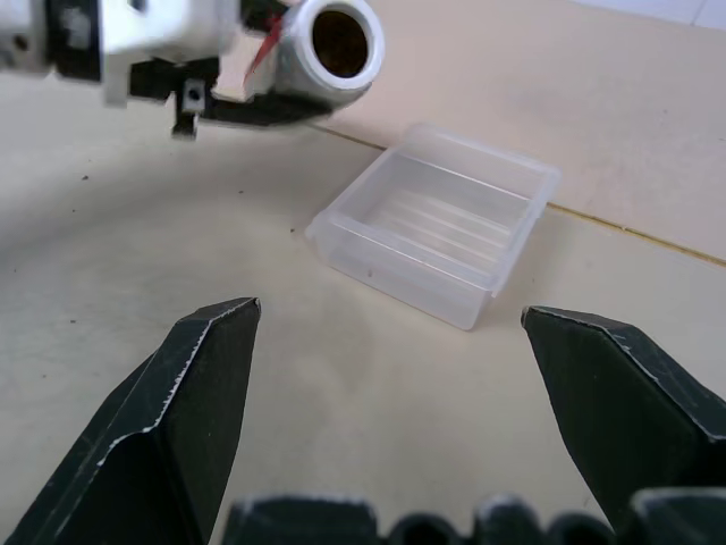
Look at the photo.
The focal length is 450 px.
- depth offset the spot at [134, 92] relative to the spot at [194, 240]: -1.8 inches.
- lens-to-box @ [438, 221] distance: 10.9 inches.
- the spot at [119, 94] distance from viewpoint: 8.0 inches.
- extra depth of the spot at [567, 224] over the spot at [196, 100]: 2.2 inches.
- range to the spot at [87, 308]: 8.9 inches.
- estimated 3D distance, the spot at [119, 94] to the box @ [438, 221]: 7.2 inches.
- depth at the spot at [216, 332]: 3.0 inches.
